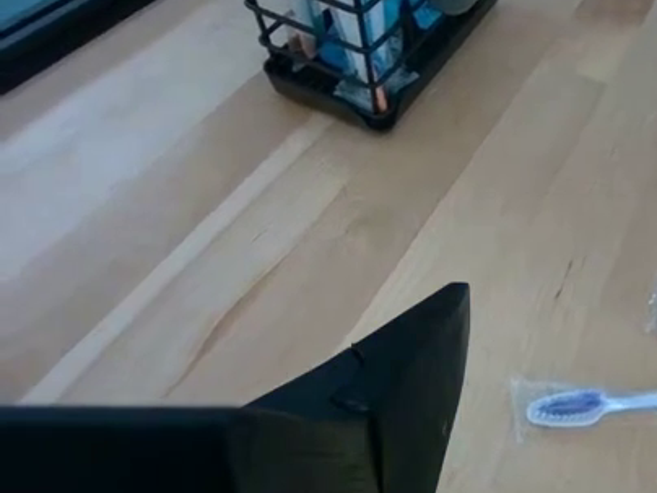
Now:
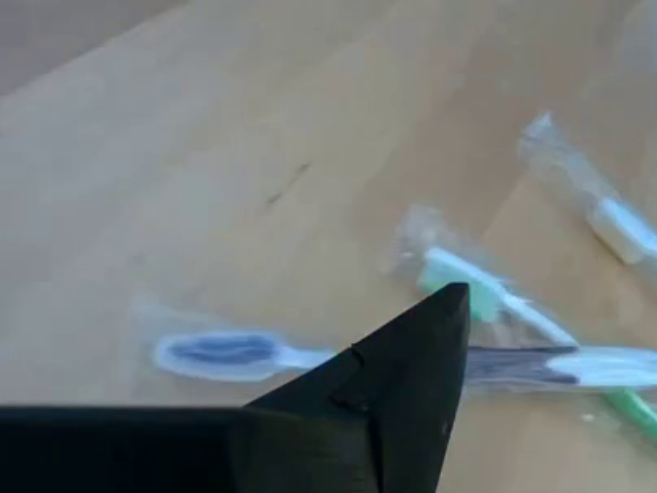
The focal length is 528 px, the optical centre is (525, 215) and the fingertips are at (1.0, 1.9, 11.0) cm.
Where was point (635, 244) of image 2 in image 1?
out of view
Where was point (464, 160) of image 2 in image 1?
out of view
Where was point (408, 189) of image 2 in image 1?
[646, 263]
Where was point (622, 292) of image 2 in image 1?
out of view
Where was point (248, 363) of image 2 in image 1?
[587, 411]
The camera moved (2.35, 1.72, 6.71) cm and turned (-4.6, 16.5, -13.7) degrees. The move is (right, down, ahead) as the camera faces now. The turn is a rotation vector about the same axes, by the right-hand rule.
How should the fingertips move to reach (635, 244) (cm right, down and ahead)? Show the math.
In image 1: out of view, so can't triangulate
Estimated depth ≈ 22.9 cm
Right of the camera = (x - centre x) * depth / focal length = (635 - 525) * 22.9 / 528 = 4.8 cm
Down from the camera = (y - centre y) * depth / focal length = (244 - 215) * 22.9 / 528 = 1.3 cm
Offset = (right, down, depth) - fingertips = (4.8, 1.3, 22.9) - (1.0, 1.9, 11.0) = (3.8, -0.6, 11.9) cm
Would the fingertips close on that exact spot? no
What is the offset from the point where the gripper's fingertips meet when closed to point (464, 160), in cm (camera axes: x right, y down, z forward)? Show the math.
In image 1: out of view, so can't triangulate
Estimated depth ≈ 21.9 cm
Right of the camera = (x - centre x) * depth / focal length = (464 - 525) * 21.9 / 528 = -2.5 cm
Down from the camera = (y - centre y) * depth / focal length = (160 - 215) * 21.9 / 528 = -2.3 cm
Offset = (right, down, depth) - fingertips = (-2.5, -2.3, 21.9) - (1.0, 1.9, 11.0) = (-3.5, -4.2, 10.9) cm
Would the fingertips close on that exact spot? no
